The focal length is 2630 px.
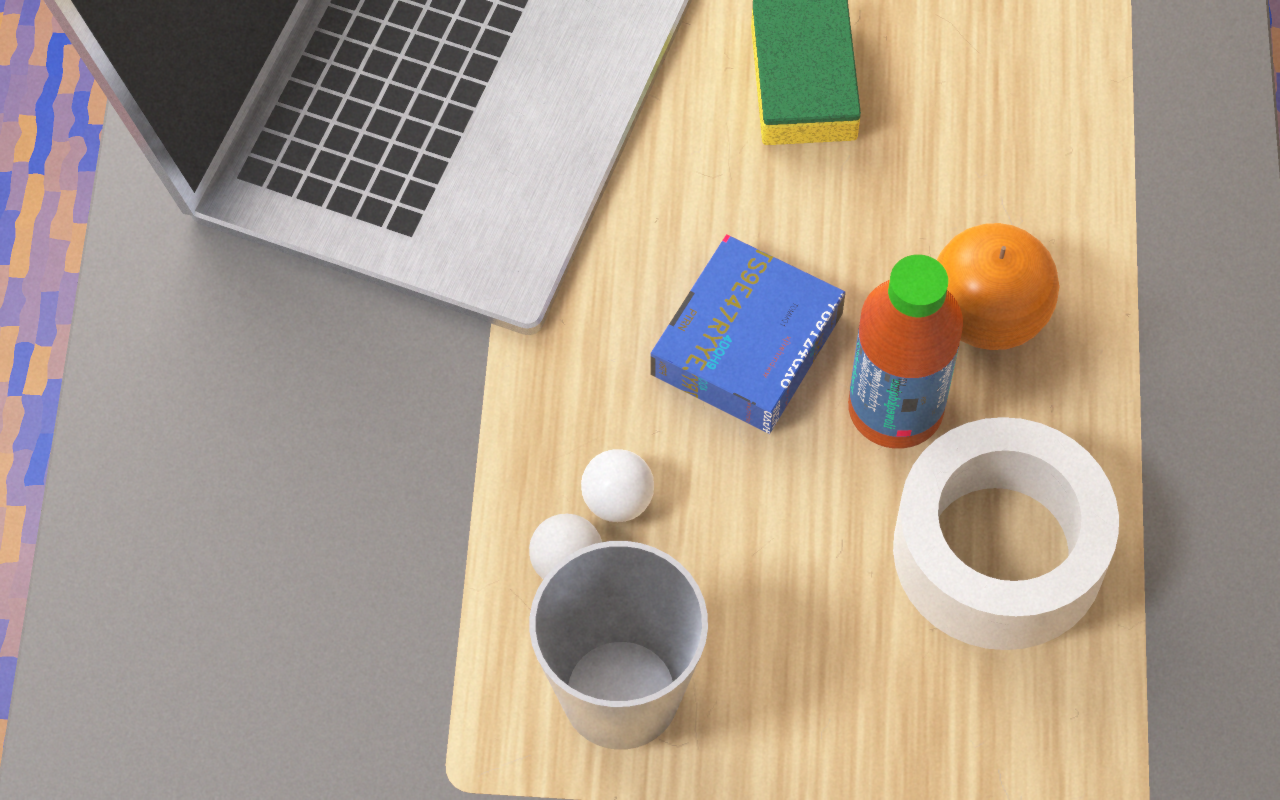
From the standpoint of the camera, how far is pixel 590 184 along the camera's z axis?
5.027 feet

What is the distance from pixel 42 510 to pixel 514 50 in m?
0.39

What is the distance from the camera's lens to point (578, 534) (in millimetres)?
1403

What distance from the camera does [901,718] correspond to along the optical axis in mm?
1396

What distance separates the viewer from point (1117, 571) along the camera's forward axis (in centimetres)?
143.3

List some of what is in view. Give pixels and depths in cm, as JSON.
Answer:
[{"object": "ball", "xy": [617, 485], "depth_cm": 141.6}]

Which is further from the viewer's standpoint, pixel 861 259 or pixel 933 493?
pixel 861 259

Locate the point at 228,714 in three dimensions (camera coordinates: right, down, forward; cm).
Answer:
(-21.9, 16.7, 139.9)

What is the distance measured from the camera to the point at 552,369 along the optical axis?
4.892 ft

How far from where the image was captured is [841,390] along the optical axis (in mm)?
1484

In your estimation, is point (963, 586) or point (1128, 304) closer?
point (963, 586)

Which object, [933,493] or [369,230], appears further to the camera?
[369,230]

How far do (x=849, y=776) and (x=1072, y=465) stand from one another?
20.5 cm

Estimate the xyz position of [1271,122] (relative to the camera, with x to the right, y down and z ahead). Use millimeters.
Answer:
(375, -165, 1564)

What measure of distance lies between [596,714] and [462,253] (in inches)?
12.65

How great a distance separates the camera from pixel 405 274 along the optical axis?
150.6cm

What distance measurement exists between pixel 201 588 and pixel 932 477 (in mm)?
400

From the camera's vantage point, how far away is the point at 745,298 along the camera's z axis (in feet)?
4.85
